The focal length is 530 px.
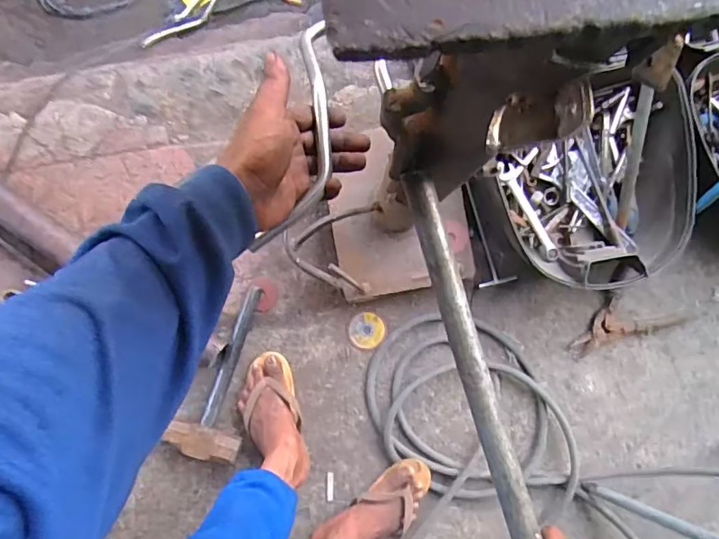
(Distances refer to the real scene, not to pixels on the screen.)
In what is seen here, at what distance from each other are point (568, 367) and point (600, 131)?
439 millimetres

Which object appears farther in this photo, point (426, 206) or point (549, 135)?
point (426, 206)

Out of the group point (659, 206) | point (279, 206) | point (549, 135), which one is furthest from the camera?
point (659, 206)

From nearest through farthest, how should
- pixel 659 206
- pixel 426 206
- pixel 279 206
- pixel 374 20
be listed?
pixel 374 20 → pixel 279 206 → pixel 426 206 → pixel 659 206

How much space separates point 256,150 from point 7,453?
0.693 ft

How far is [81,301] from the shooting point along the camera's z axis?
0.908 ft

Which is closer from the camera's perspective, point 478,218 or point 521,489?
point 521,489

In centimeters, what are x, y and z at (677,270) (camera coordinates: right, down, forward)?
(60.9, 0.2, 96.6)

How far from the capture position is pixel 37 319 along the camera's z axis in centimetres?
26.6

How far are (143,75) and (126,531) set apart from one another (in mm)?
827

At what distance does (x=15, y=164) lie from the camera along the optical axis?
967 mm

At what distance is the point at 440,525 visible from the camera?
0.977 meters

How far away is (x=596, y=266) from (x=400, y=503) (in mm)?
546

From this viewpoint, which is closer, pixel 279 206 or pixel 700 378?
pixel 279 206

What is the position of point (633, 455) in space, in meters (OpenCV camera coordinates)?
(0.523, 0.355, 0.967)

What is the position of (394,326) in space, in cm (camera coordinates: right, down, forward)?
(6.7, 10.7, 98.6)

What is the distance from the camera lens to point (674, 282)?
968mm

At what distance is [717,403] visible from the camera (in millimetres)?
964

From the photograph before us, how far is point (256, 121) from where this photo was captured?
0.361 m

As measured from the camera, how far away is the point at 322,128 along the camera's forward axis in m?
0.426

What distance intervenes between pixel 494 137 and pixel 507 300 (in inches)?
29.10

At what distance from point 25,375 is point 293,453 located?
71.0 centimetres

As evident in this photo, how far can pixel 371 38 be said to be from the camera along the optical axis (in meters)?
0.134
